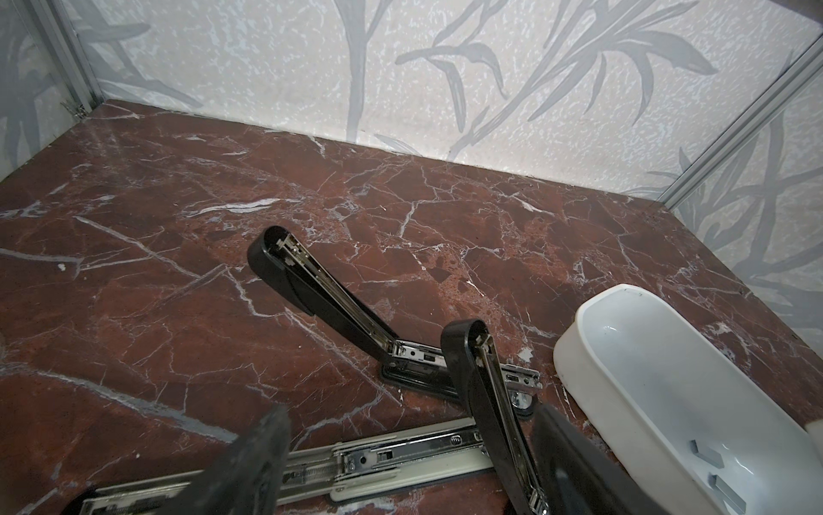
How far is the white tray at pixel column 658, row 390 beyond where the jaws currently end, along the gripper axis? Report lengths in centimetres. 17.1 cm along the approach axis.
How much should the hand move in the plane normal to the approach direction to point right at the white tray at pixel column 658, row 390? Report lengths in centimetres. You'd move 29.4 cm right and 19.6 cm down.
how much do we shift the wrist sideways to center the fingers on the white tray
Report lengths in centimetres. Should be 29.4 cm right.
